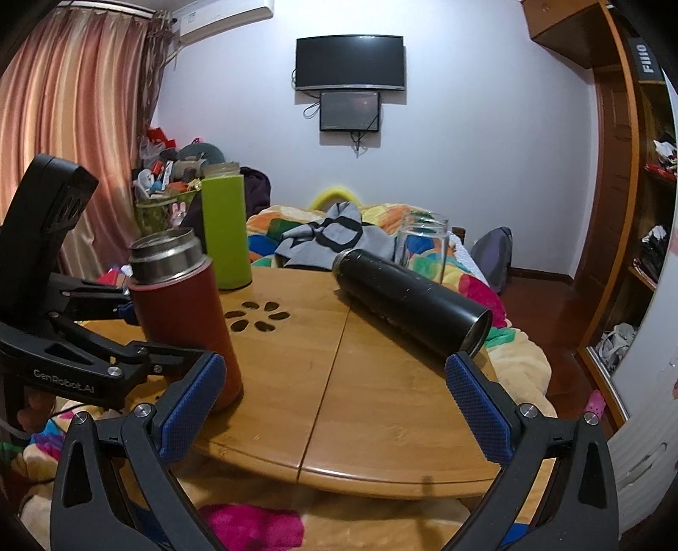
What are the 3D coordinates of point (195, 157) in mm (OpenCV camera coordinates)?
(-1070, -959, 1676)

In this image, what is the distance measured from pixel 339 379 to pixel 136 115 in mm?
2514

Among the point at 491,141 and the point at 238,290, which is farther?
the point at 491,141

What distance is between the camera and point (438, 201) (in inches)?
67.09

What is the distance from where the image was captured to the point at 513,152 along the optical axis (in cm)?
140.2

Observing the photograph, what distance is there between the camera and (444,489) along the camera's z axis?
4.62 inches

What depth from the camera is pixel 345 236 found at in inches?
25.80

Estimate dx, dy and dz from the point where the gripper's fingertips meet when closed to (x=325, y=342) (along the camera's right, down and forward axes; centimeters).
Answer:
(-0.9, 2.6, 13.3)

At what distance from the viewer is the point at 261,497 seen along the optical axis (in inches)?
6.30

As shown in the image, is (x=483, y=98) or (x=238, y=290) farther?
(x=483, y=98)

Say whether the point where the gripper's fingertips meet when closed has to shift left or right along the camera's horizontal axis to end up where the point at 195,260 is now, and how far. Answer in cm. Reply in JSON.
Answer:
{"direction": "left", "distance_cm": 8.0}

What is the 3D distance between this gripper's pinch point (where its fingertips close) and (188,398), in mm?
76

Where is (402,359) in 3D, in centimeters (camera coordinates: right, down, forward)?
(6.8, 7.6, 24.0)

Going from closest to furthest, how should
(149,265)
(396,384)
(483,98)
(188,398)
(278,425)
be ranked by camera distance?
(188,398) → (149,265) → (278,425) → (396,384) → (483,98)

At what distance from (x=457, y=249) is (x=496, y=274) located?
2.434 ft

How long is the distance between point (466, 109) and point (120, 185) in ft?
8.407

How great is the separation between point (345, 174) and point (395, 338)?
1685mm

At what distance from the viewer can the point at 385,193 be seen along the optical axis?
1.757m

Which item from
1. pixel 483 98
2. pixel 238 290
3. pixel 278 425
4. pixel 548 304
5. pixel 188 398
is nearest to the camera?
pixel 188 398

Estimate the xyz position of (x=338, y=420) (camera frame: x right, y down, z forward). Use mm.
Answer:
(5, 104, 175)

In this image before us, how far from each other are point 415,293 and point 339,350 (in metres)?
0.092

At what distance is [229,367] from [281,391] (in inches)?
2.10

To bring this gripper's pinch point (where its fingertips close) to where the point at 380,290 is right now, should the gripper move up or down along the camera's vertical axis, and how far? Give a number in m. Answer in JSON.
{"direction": "up", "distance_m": 0.026}

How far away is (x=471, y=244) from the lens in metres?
1.791

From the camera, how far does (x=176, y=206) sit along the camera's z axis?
1.144 meters

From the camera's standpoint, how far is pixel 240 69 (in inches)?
56.63

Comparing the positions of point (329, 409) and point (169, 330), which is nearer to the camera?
point (169, 330)
